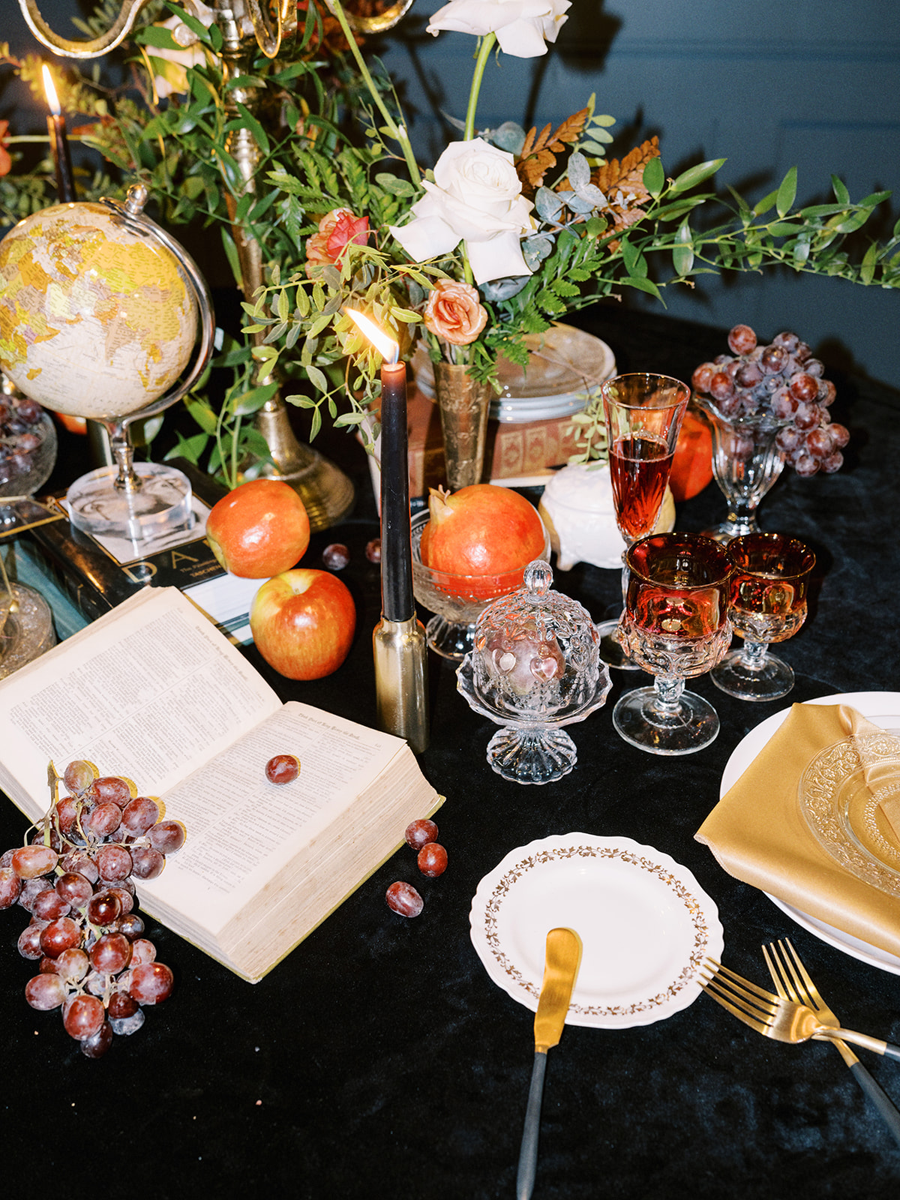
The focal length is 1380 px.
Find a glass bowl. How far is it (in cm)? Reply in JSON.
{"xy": [457, 597], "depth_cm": 103.5}
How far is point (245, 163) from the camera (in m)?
1.151
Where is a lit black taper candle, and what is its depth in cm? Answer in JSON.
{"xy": [396, 562], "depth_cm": 90.2}
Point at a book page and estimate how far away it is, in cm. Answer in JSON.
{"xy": [263, 810], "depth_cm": 87.1}
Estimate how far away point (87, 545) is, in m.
1.119
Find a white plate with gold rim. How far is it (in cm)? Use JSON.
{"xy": [609, 922], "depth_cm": 83.5}
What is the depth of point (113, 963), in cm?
78.9
